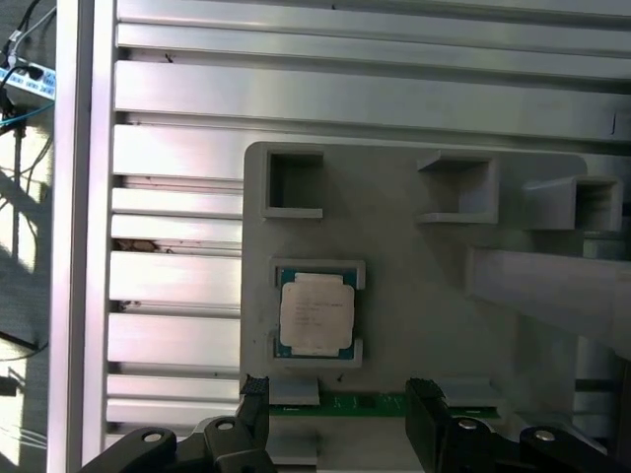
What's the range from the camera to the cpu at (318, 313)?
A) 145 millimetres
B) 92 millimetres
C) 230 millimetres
C
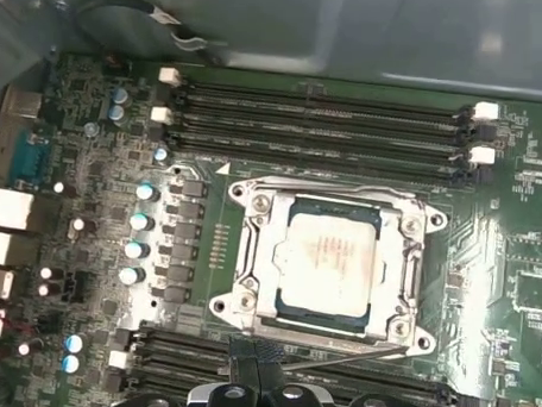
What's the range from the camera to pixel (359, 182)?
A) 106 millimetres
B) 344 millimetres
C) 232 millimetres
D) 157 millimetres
C
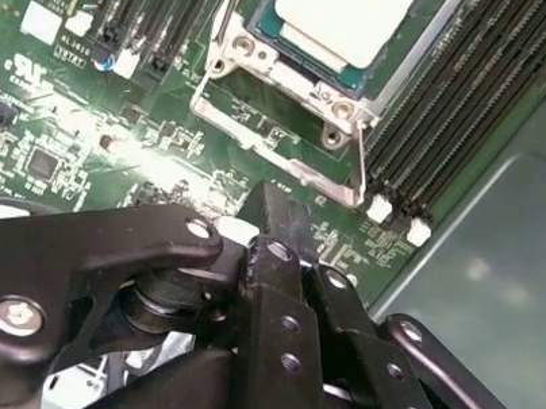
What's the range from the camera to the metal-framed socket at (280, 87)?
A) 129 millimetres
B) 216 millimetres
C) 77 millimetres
B
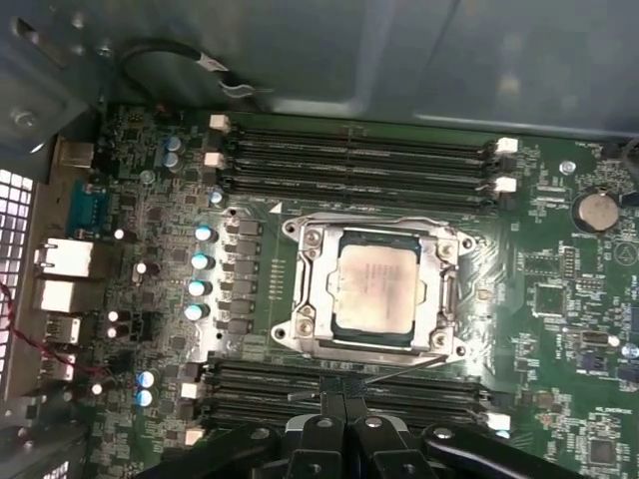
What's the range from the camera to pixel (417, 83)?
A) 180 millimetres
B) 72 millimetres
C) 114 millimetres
A
